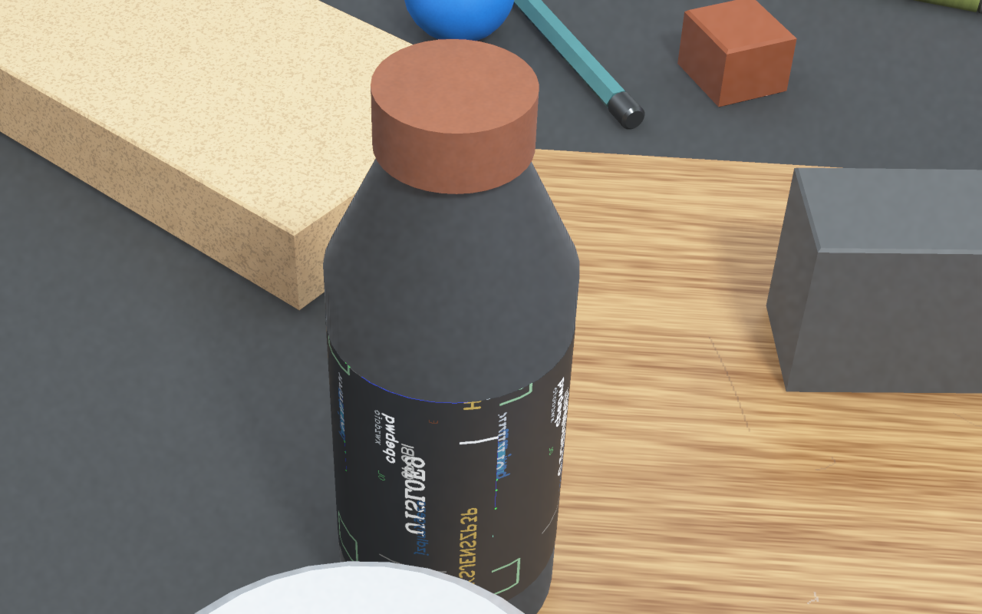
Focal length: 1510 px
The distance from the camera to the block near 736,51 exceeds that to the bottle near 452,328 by 0.220 meters.
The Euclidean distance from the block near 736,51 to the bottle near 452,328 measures 0.252 meters.
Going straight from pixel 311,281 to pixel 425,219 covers 0.157 meters.
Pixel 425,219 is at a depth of 0.272 meters.
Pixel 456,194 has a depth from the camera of 0.269 meters.
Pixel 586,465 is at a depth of 0.386 meters.
